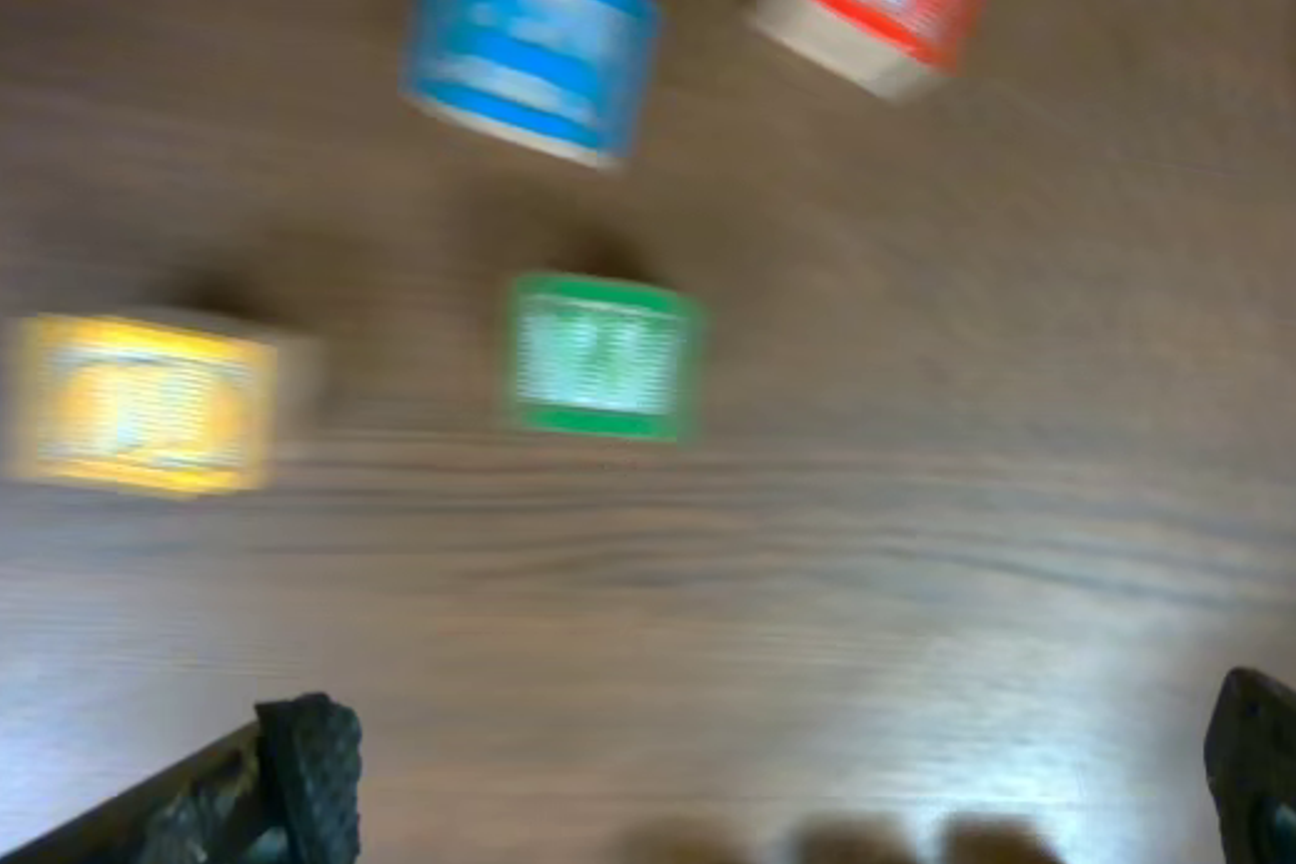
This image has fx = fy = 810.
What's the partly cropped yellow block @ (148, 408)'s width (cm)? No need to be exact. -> 3
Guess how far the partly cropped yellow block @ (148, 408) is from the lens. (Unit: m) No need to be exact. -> 0.15
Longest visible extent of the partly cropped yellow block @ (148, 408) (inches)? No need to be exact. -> 2
